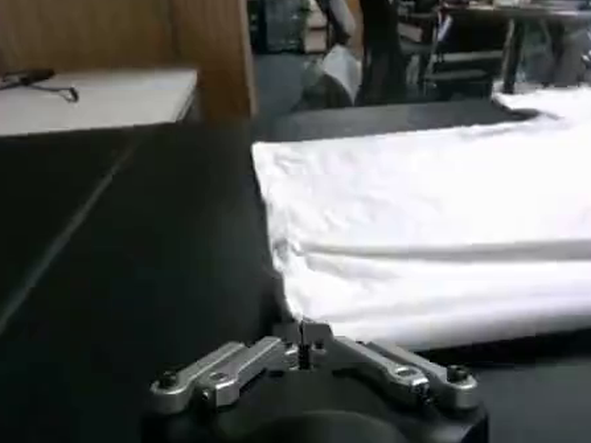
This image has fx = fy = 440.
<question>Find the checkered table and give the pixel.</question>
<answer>I can't answer that: there isn't a checkered table in the photo.</answer>
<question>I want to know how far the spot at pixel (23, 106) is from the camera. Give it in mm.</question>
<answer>829 mm</answer>
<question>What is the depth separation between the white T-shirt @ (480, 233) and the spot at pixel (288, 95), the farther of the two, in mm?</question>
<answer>3593 mm</answer>
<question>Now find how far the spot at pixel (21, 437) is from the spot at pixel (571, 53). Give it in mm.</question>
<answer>2048 mm</answer>
